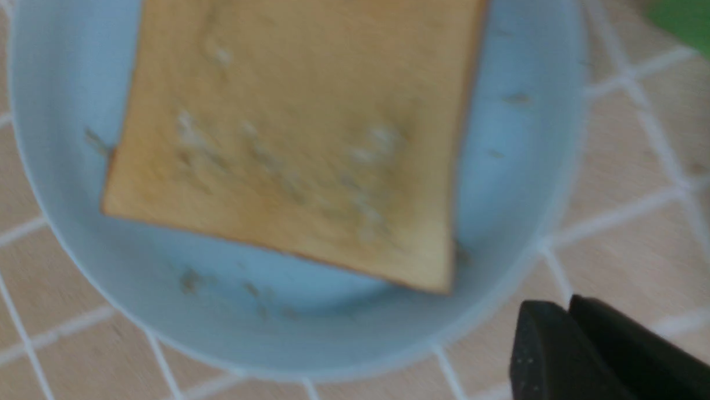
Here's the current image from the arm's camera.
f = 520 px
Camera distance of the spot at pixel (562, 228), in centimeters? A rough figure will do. About 18 centimeters.
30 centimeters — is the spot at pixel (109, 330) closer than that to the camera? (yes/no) yes
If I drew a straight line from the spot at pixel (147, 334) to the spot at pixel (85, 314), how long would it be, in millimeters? The distance is about 26 millimeters.
